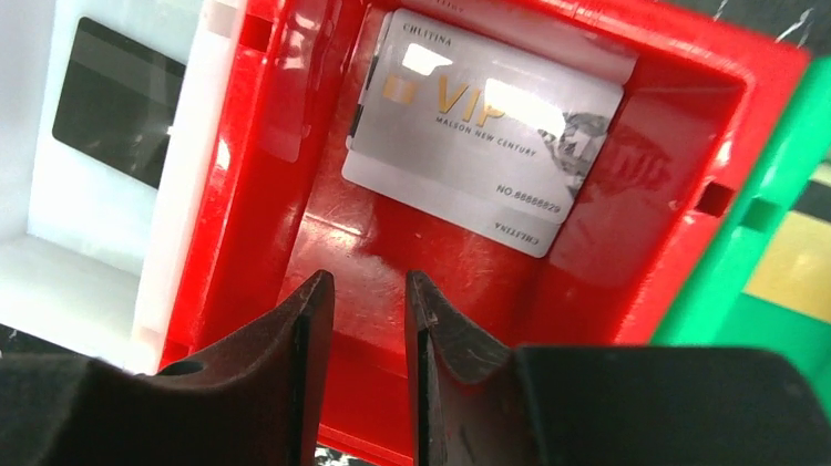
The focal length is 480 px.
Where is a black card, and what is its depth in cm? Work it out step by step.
Position in the image: (120, 103)
Opposite edges: (103, 163), (133, 39)
Apparent size = √((133 − 103)² + (163 − 39)²) = 128 px
True size ≈ 5.4 cm
Depth = focal length × true size ÷ apparent size = 480 × 5.4 ÷ 128 = 20.2 cm
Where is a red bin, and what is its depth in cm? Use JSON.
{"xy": [696, 97], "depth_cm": 12.2}
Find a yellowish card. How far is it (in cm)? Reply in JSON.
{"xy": [807, 269], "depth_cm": 18.2}
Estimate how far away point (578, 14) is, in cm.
10.4
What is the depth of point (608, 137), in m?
0.173
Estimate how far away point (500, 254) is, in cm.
19.5
